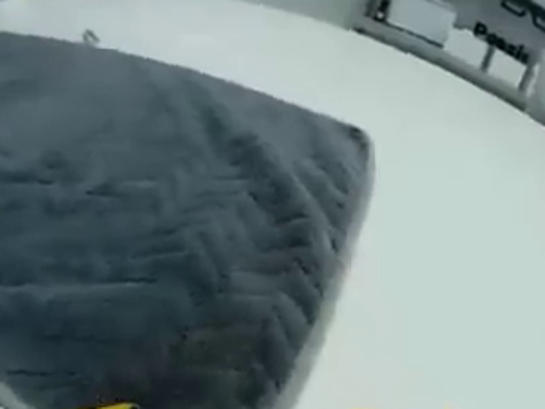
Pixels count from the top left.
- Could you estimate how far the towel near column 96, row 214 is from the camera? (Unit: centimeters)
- 17.8 cm
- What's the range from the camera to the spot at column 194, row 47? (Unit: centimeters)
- 46.5 cm
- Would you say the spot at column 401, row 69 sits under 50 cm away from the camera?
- no
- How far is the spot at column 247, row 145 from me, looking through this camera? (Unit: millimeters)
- 270 mm
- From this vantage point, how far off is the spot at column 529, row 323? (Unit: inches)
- 7.9 in
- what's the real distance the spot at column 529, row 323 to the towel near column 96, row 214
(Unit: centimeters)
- 26.7 cm
